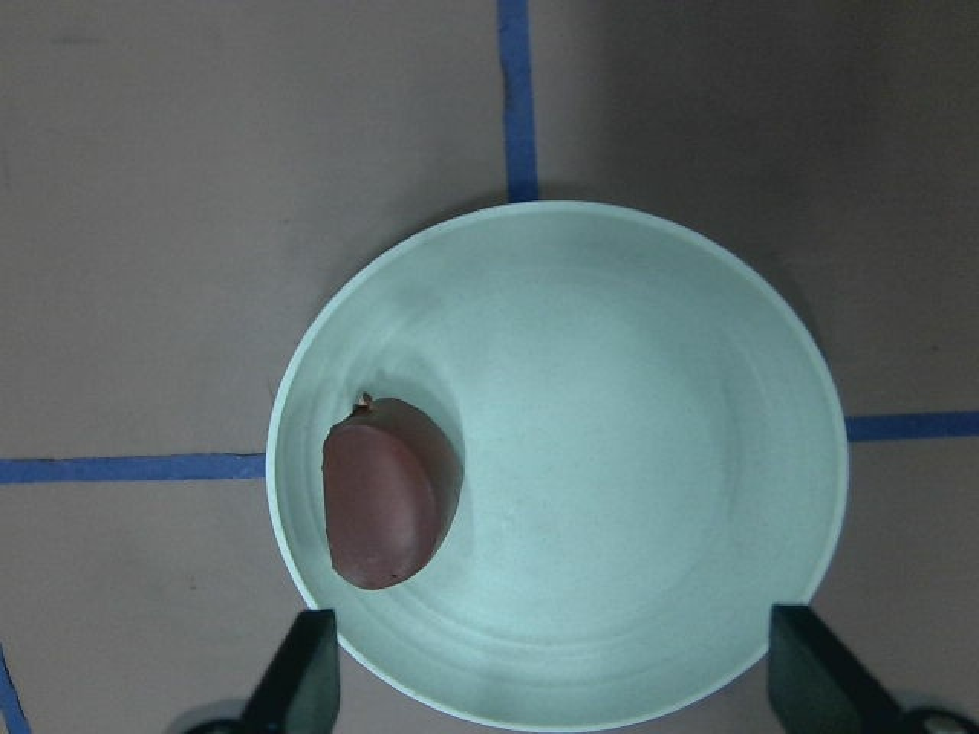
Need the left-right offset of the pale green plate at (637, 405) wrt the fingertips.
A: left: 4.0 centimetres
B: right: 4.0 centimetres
B
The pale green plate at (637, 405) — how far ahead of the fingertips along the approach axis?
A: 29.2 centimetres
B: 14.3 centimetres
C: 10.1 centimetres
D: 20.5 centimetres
C
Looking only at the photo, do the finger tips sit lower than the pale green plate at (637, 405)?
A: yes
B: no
A
